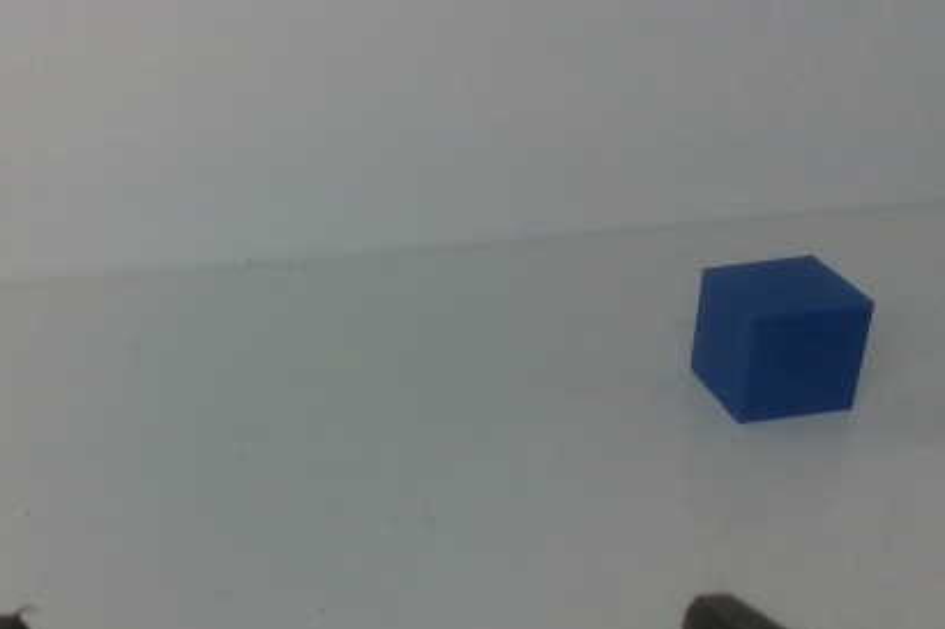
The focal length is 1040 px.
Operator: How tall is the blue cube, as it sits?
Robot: 5.2 cm
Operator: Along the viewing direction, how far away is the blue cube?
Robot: 41.4 cm
